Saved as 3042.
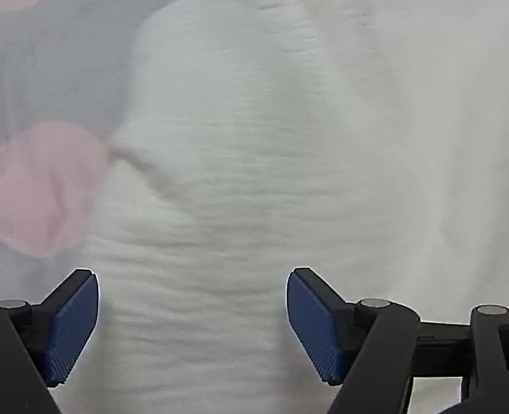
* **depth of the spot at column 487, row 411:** 7 centimeters
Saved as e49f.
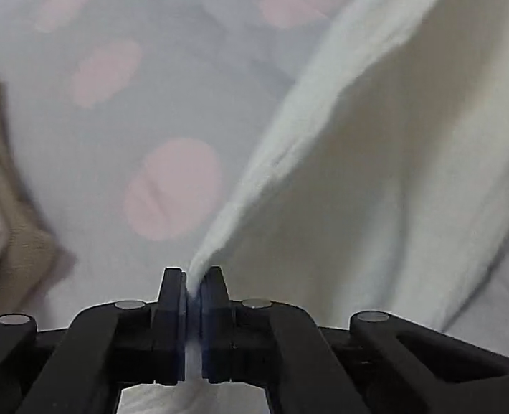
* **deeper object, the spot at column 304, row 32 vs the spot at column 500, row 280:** the spot at column 304, row 32
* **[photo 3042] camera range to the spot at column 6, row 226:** 24 centimeters
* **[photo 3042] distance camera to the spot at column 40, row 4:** 29 centimeters
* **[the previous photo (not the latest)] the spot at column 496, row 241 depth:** 27 centimeters
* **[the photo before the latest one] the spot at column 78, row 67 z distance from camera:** 28 centimeters
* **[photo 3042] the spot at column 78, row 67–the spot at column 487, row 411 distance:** 27 centimeters
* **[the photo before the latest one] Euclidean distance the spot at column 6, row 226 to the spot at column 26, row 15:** 13 centimeters
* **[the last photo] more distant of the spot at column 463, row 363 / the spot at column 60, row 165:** the spot at column 60, row 165
